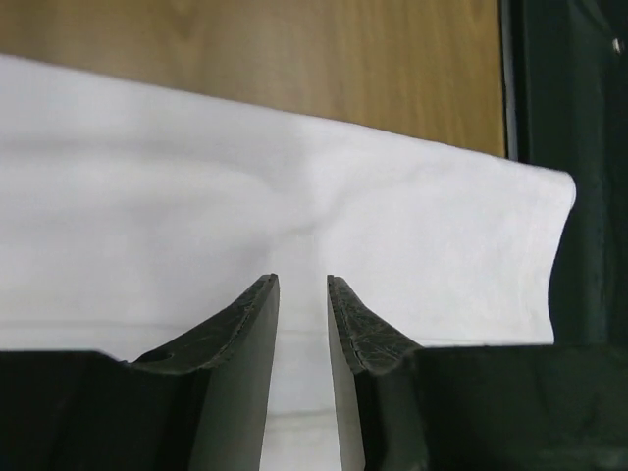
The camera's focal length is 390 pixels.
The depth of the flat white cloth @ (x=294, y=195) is 0.20 metres.
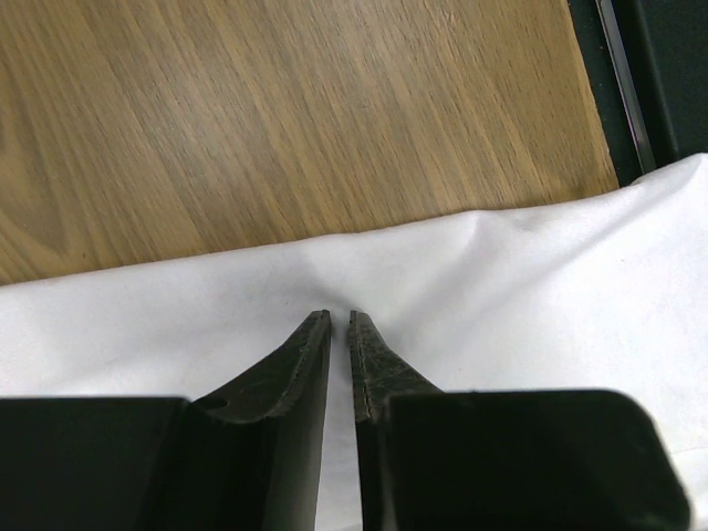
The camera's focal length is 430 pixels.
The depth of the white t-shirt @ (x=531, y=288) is 0.15 metres.
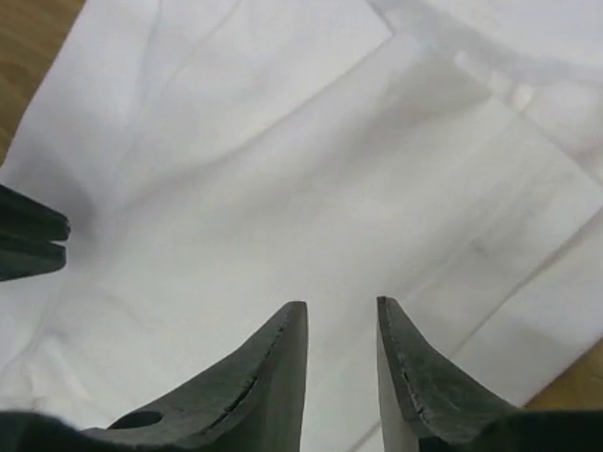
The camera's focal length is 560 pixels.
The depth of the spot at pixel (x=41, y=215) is 0.24 metres.
